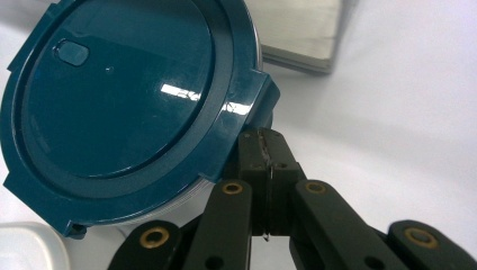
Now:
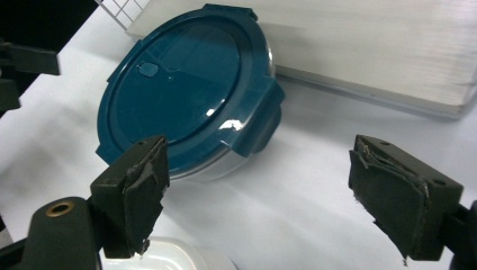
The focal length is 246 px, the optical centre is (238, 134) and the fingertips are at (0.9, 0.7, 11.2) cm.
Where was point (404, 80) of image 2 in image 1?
[283, 34]
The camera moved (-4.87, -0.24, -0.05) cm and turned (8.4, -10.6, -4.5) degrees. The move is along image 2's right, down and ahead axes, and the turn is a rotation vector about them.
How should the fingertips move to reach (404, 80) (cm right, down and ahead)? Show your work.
Same point in image 1: (283, 34)
Lens distortion: small
Without the rotation = (283, 34) rotated by (-8.4, 10.6, 4.5) degrees = (335, 75)
Disparity in x = 335 − 404 = -69 px
Pixels from centre = 335 − 238 = 97 px
Depth = (focal length × move right − pixels from centre × move ahead) ÷ disparity = (246 × (-4.87) − 97 × (-0.05)) ÷ (-69) = (-1198.02 − (-4.85)) ÷ (-69) = -1193.17 ÷ (-69) = 17.3 cm
Right of the camera ≈ 11.8 cm
Down from the camera ≈ -3.9 cm
Offset = (right, down, depth) − fingertips = (11.8, -3.9, 17.3) − (0.9, 0.7, 11.2) = (10.9, -4.6, 6.1) cm
Between the fingers? no
